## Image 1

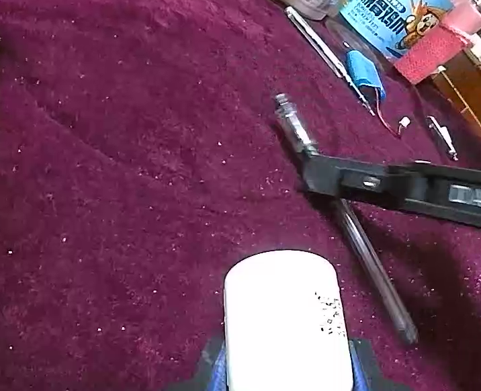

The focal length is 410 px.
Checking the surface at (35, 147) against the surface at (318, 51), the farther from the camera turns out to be the surface at (318, 51).
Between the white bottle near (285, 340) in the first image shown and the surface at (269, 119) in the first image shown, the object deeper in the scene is the surface at (269, 119) in the first image shown.
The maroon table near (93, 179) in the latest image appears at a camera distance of 0.141m.
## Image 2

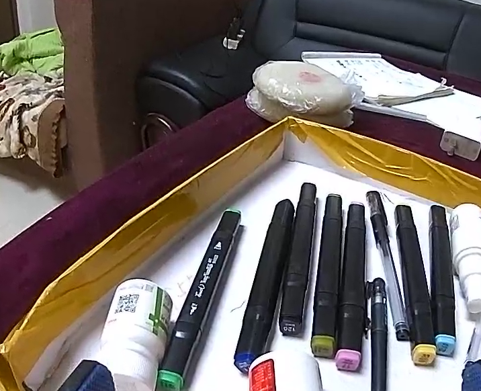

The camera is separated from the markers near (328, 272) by 0.246m.
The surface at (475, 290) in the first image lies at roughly 0.271m from the camera.
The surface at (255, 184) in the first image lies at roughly 0.192m from the camera.
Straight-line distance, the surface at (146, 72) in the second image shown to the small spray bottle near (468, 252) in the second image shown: 1.341m.
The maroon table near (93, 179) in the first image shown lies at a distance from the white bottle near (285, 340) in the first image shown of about 0.087m.
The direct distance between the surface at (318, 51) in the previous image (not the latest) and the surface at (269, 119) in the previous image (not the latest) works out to 0.164m.
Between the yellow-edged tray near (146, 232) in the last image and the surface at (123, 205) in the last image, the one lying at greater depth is the surface at (123, 205) in the last image.
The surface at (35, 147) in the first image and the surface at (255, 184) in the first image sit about 0.099m from each other.
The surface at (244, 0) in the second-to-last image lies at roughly 0.344m from the camera.
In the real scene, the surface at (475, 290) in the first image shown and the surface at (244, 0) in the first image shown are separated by 0.311m, point to point.
